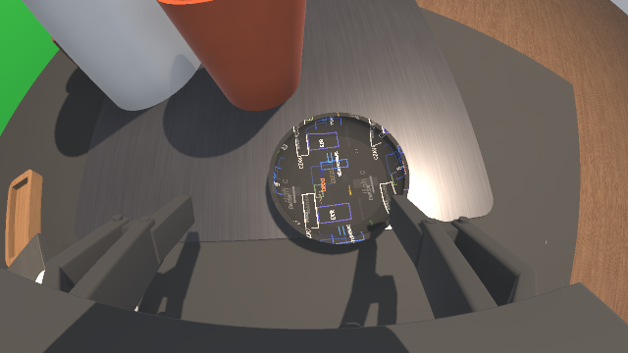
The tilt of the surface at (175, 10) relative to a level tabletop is 82 deg.
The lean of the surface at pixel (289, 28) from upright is 7 deg.
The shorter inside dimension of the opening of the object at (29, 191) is 3.7 cm.
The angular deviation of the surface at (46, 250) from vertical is 1 deg.
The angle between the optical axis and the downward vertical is 22 deg.
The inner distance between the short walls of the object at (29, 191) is 7.9 cm.
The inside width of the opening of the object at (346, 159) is 8.1 cm.
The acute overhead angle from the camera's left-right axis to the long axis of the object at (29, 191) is 71 deg.
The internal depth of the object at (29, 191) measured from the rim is 0.8 cm.
